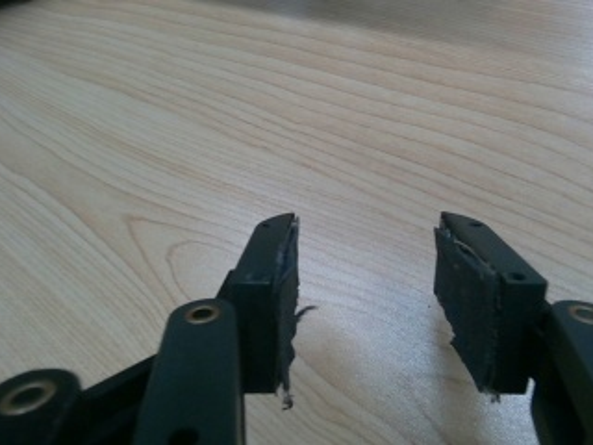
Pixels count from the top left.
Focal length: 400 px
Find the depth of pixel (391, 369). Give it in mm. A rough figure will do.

Around 115 mm

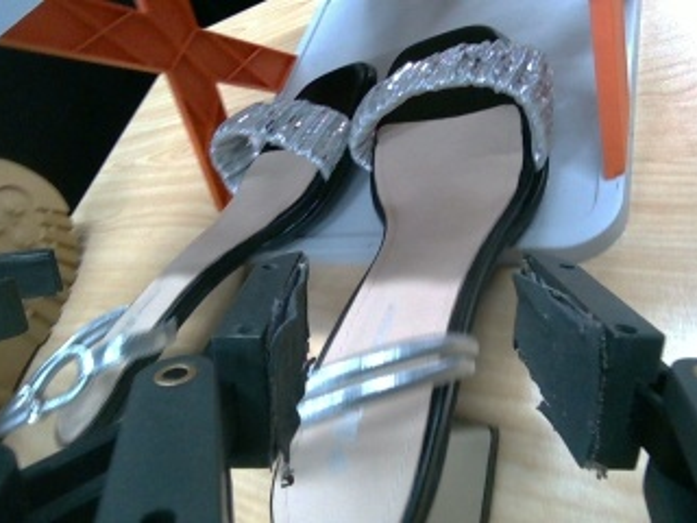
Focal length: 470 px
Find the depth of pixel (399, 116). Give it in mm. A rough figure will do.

Around 238 mm

